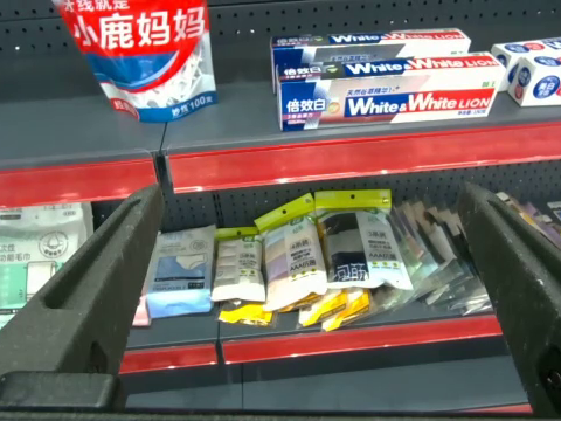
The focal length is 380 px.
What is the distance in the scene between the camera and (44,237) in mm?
714

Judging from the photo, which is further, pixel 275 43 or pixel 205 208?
pixel 205 208

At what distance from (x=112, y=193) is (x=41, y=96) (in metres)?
0.215

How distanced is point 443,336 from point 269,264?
1.157 feet

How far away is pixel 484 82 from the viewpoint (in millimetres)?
384

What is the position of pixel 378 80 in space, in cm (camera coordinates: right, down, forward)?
(9.4, -12.6, 37.1)

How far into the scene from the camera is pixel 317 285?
683mm

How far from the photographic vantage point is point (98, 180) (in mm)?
389

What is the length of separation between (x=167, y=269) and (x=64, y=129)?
389 millimetres

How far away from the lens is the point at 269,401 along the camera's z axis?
1001mm

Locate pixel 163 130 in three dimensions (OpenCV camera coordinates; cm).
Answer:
(-13.1, -8.8, 42.2)

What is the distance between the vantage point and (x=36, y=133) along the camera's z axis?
1.379 feet

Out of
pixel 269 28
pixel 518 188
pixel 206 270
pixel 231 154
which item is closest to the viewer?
pixel 231 154

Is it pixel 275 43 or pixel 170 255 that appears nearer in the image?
pixel 275 43

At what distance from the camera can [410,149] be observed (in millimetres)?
398

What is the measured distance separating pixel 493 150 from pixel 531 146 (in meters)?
0.042

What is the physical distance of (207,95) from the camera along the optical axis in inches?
17.47

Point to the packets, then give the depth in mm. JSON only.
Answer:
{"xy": [297, 263], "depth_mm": 723}
